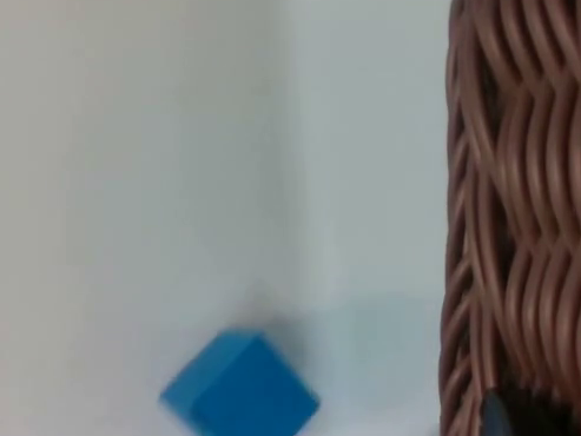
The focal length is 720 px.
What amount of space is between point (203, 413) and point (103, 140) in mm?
141

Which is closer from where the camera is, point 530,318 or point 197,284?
point 530,318

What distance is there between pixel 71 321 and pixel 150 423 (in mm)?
64

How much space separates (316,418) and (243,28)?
0.713ft

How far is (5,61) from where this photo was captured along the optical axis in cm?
33.9

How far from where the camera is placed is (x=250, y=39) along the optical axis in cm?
39.9

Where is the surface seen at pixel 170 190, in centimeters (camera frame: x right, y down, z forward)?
(-6.1, -1.4, 36.9)

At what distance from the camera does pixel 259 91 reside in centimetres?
39.8

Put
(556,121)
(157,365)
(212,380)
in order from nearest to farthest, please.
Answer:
1. (556,121)
2. (212,380)
3. (157,365)

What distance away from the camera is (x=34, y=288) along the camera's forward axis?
1.098ft

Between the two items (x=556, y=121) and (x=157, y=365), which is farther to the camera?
(x=157, y=365)

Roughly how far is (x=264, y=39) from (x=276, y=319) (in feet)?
0.507

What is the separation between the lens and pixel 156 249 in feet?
1.191

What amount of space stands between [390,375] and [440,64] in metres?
0.194

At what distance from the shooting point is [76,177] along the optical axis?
0.348m

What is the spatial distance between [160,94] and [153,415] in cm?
16.2

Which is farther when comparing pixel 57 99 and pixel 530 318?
pixel 57 99

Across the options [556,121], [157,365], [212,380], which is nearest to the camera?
[556,121]

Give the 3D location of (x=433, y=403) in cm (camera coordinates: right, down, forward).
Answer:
(8.5, 11.1, 43.1)

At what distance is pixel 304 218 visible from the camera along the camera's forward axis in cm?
40.4

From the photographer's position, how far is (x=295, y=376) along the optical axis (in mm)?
338

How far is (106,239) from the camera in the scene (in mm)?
352

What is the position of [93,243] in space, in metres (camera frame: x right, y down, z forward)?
(-0.095, 0.012, 0.349)
